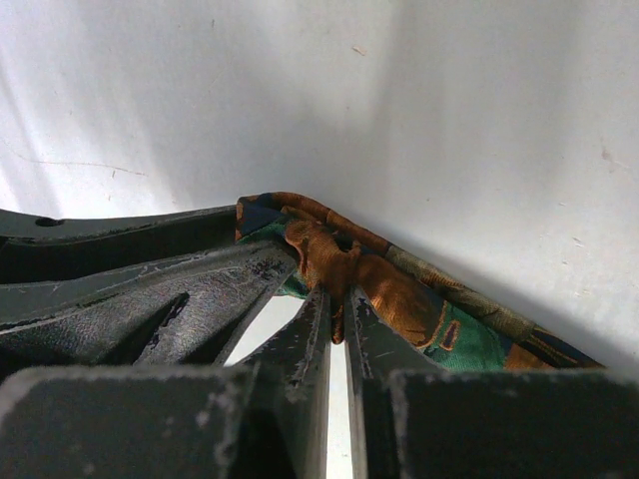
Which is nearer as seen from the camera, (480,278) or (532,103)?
(532,103)

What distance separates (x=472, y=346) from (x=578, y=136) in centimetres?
6.5

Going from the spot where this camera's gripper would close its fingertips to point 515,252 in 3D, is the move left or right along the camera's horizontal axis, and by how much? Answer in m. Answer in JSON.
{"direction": "right", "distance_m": 0.051}

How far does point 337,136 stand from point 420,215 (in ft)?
0.121

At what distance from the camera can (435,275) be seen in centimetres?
13.8

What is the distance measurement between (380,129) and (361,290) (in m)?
0.049

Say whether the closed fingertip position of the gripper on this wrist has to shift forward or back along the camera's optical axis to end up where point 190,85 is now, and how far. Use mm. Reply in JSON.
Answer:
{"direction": "forward", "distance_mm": 19}

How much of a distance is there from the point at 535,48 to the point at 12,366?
16.0 cm

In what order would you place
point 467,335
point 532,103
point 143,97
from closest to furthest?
point 532,103 → point 467,335 → point 143,97

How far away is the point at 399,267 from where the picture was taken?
14.2 centimetres

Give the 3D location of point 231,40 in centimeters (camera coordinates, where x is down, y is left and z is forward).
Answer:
(-6.8, 3.0, 14.8)

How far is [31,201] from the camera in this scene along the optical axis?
31.2cm

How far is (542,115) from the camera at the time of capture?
102 millimetres

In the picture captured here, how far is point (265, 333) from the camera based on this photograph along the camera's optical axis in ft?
0.705

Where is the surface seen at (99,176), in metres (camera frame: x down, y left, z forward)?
(-0.035, 0.120, 0.240)

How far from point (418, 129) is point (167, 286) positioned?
0.087 metres

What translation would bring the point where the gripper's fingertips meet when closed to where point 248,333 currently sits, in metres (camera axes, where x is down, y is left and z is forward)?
(0.031, 0.043, 0.075)

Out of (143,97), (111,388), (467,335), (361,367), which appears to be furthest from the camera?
(143,97)

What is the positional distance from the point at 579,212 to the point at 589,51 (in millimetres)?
38

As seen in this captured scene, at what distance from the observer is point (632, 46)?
0.087 m

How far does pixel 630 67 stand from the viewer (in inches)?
3.48

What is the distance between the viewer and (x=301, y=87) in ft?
0.458

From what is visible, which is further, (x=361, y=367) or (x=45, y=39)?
(x=45, y=39)

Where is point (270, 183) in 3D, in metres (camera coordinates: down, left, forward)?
(-0.022, 0.019, 0.167)

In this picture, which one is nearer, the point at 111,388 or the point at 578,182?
the point at 111,388

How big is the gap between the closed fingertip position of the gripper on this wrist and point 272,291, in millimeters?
23

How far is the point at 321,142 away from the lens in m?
0.144
